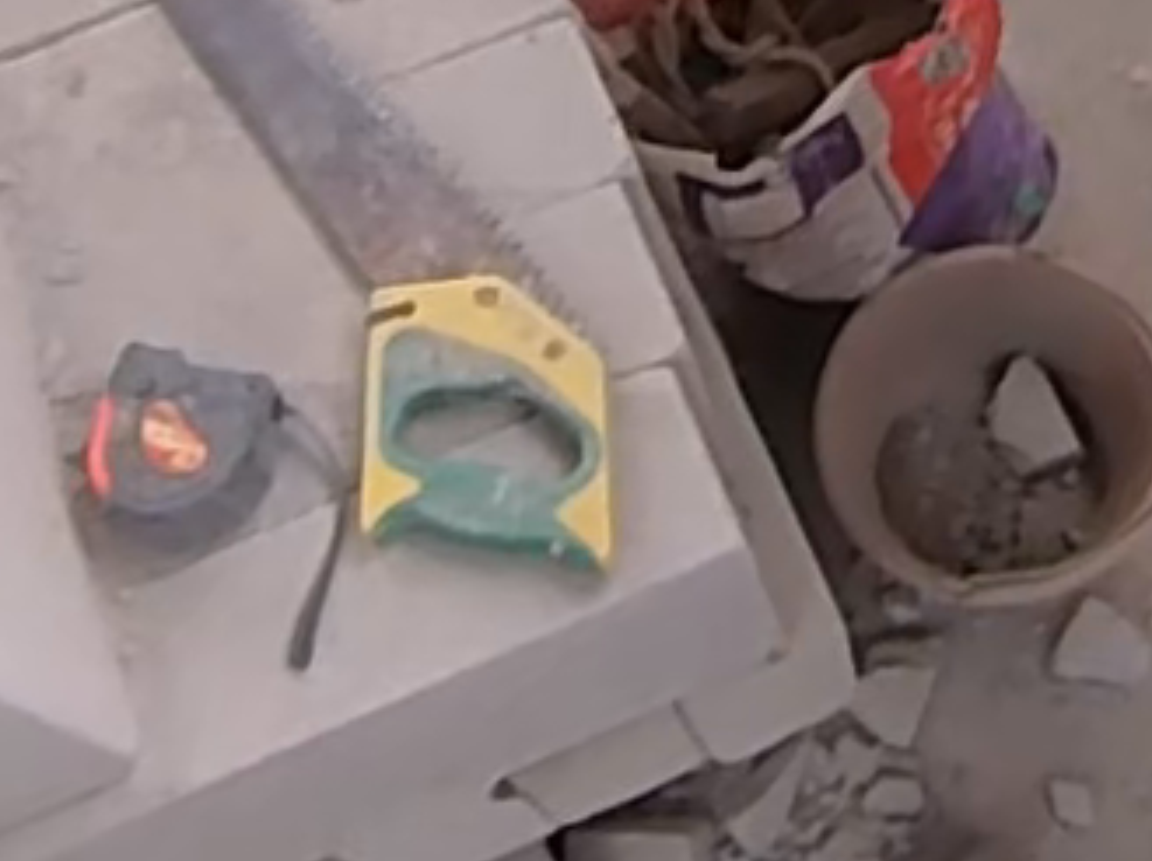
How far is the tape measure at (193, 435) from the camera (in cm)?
88.4
